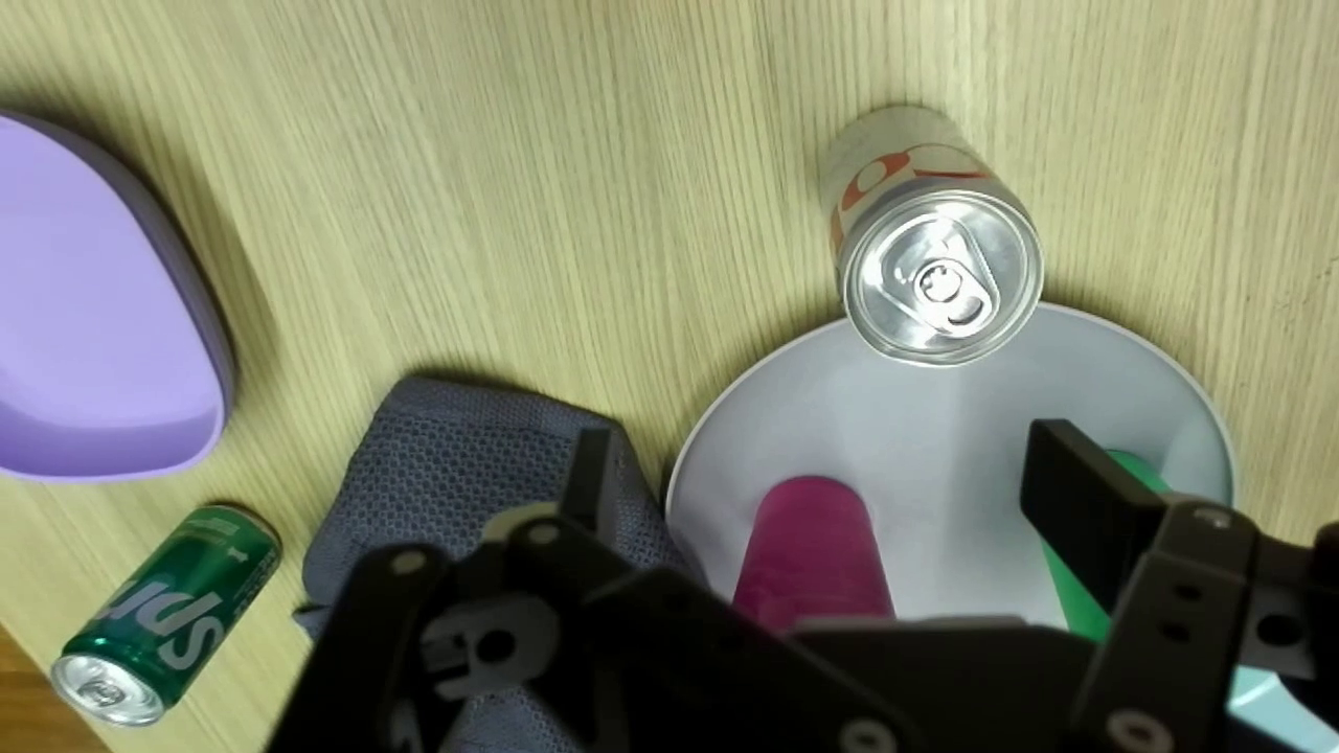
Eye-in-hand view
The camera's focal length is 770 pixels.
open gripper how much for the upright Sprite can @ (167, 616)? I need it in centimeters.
~5.7 cm.

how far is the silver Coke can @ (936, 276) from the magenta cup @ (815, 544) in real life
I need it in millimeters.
~156 mm.

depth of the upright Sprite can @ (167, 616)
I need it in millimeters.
~380 mm.

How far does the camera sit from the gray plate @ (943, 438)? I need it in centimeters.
~36.2 cm.

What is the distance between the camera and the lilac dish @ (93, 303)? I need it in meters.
~0.380 m.

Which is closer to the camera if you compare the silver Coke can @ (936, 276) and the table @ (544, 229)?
The silver Coke can.

